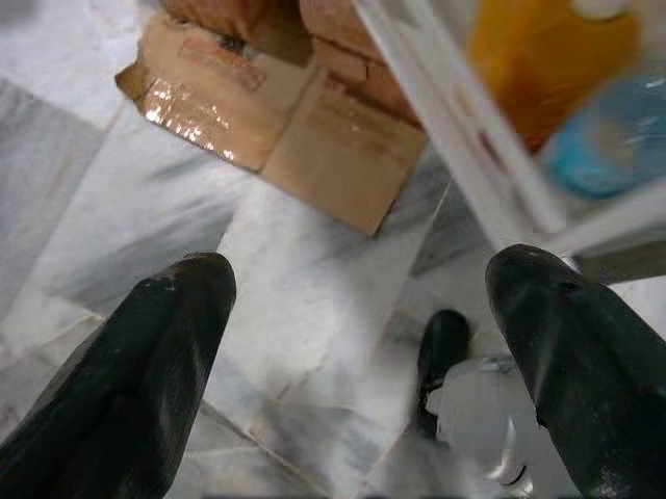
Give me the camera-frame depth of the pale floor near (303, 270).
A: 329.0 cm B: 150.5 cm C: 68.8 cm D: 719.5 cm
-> C
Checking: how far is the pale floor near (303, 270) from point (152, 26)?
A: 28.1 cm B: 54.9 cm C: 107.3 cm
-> B
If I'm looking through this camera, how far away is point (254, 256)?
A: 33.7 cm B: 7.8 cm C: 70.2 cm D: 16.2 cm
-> C
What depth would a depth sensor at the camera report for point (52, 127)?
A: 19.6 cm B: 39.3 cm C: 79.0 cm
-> C
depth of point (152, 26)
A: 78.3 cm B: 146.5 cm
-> A
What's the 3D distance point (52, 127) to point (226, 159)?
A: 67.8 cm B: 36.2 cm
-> B
